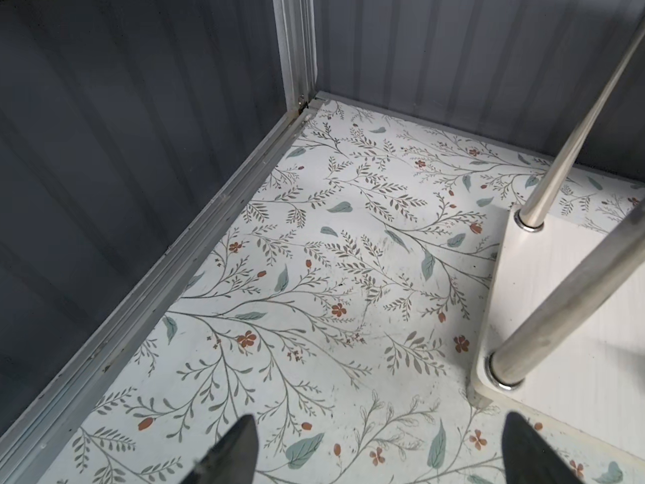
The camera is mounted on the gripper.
<question>What's the depth to pixel 494,95? Use cm. Roughly is fine.</question>
<answer>49</answer>
<question>How much is the distance from pixel 310,35 to pixel 134,181? Use cm. Roughly is fine.</question>
<answer>36</answer>
<question>Give me the depth of pixel 109,169. Use cm. Roughly is fine.</question>
<answer>36</answer>
<question>What is the direct line distance between pixel 198,376 and pixel 109,169? Use cm. Roughly is fine.</question>
<answer>20</answer>
<question>i need the depth for pixel 310,35
Use cm. Roughly is fine.</question>
<answer>56</answer>
<question>Pixel 297,354 vs pixel 134,181: is the first one nearer the camera?</question>
<answer>Yes</answer>
<question>What's the 3D distance pixel 494,95 to pixel 296,309? Use cm. Roughly is fine.</question>
<answer>43</answer>
<question>Let me know whether pixel 296,309 is farther from the camera than 80 cm.</question>
<answer>No</answer>
